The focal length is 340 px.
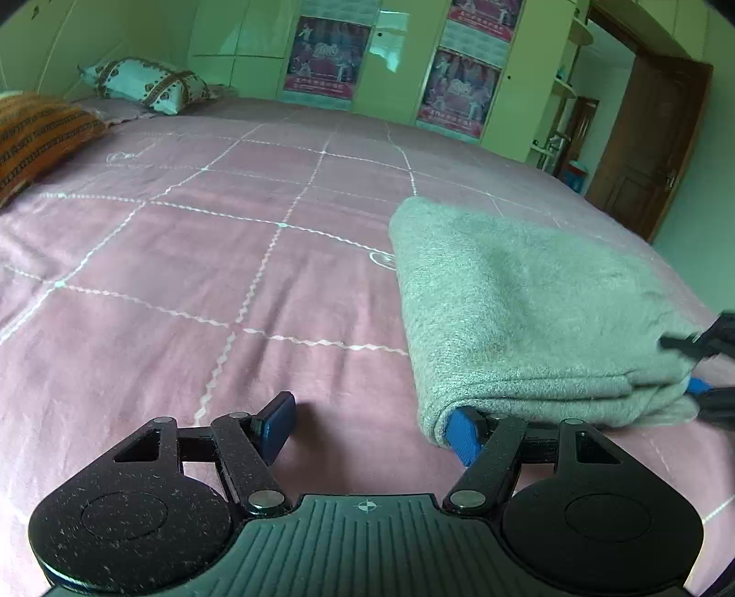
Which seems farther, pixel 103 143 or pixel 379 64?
pixel 379 64

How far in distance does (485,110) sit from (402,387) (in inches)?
78.85

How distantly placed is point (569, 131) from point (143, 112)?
601.8 cm

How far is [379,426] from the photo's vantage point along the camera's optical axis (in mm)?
178

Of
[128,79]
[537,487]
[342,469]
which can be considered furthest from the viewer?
[128,79]

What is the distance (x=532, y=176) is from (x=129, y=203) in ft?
4.373

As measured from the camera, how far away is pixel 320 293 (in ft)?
0.847

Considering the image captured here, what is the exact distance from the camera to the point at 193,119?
2.147 feet

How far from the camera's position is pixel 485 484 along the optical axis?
67 mm

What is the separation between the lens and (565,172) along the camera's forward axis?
4366 millimetres

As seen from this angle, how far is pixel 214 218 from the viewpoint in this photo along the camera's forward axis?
30.9 centimetres

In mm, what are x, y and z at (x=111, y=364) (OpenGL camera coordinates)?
(-147, -26, -157)

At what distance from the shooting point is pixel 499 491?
6.5 centimetres

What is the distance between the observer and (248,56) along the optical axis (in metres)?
1.378

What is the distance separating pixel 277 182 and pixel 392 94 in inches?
62.10

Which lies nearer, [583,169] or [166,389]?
[166,389]

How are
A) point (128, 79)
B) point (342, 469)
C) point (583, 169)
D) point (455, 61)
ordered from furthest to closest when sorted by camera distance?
point (583, 169) > point (455, 61) > point (128, 79) > point (342, 469)

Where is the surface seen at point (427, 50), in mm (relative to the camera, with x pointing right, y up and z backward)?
(322, 1438, -1414)

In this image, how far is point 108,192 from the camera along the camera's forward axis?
310 millimetres

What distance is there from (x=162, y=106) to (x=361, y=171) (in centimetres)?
59.3

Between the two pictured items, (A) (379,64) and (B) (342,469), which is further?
(A) (379,64)

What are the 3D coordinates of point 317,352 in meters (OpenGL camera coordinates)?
(-0.031, -0.021, -0.210)

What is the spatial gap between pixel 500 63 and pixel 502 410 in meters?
2.085
